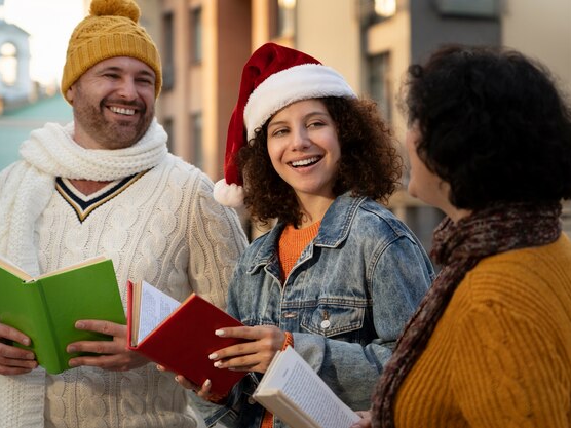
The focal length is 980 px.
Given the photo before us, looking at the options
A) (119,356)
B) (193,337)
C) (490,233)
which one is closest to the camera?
(490,233)

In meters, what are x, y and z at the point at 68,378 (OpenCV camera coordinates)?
(-0.73, 0.55, 3.31)

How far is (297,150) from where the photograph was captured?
2926mm

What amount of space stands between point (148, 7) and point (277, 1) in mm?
6777

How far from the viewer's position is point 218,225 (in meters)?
3.52

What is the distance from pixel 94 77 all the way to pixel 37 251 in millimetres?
668

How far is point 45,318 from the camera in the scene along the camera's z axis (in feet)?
9.24

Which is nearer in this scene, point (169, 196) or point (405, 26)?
point (169, 196)

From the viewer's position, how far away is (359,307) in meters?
2.71

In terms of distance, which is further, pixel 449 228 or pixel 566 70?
pixel 566 70

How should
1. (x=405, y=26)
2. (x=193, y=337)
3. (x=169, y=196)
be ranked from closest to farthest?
(x=193, y=337) → (x=169, y=196) → (x=405, y=26)

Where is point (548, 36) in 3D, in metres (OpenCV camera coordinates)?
(4.94, -3.33, 18.37)

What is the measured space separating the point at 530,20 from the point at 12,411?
16.7 metres

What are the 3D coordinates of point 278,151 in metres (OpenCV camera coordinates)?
(-0.02, -0.19, 2.98)

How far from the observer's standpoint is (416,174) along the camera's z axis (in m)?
2.06

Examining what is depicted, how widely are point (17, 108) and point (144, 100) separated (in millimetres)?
36078

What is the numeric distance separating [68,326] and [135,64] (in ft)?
3.73

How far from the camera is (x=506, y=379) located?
179 cm

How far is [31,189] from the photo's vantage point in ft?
11.4

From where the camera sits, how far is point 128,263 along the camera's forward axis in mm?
3379

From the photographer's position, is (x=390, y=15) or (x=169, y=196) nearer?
(x=169, y=196)

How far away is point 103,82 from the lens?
11.6ft

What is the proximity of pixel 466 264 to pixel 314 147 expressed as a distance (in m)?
1.09
